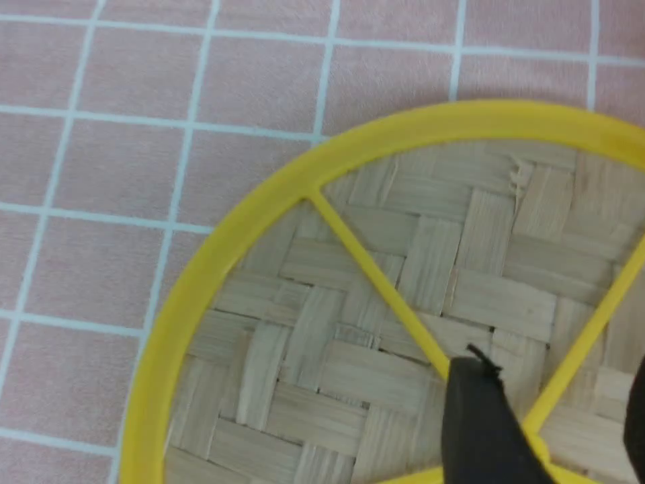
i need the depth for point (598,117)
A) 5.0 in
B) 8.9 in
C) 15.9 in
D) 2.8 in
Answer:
B)
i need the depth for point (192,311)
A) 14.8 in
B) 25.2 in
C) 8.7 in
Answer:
C)
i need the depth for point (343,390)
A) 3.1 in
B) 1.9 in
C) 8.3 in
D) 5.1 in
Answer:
C)
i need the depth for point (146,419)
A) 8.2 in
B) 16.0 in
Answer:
A)
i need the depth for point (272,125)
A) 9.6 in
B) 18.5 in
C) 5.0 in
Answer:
A)
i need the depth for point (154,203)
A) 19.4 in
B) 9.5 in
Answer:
B)
